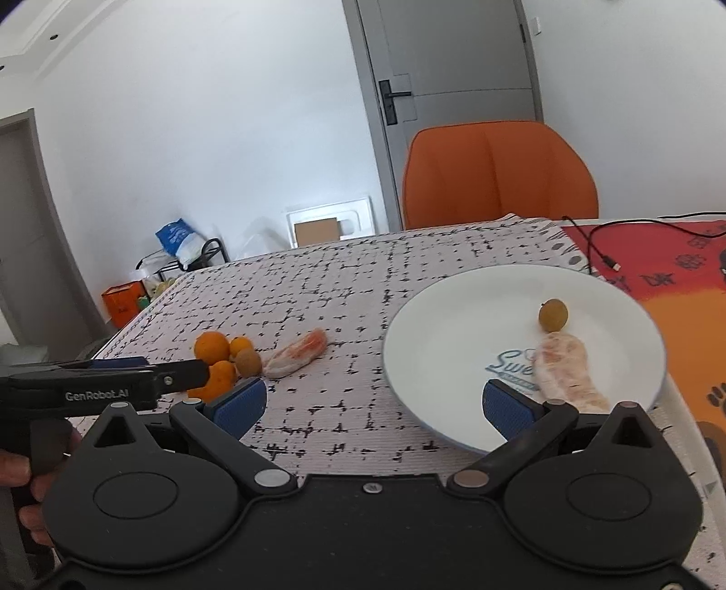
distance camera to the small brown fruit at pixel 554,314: 9.7 in.
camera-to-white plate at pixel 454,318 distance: 11.1 in.
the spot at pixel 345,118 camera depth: 59.6 in.
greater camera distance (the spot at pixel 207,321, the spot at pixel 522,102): The spot at pixel 522,102.
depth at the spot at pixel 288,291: 16.7 in.
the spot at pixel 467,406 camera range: 8.4 in.
